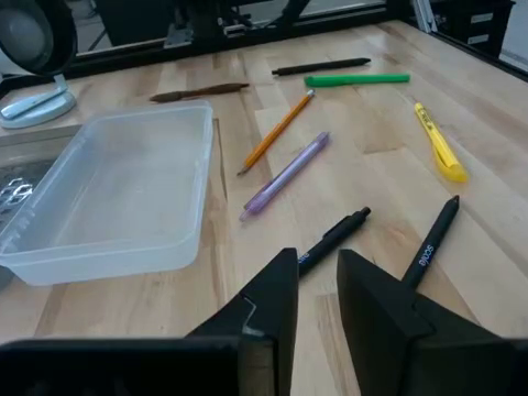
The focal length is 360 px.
Is `depth(the lilac pen at (x=273, y=187)) - depth(the green pen at (x=337, y=80))` negative or positive?
Answer: negative
Does the lilac pen at (x=273, y=187) fail to be nearer the camera than the green pen at (x=337, y=80)?
Answer: no
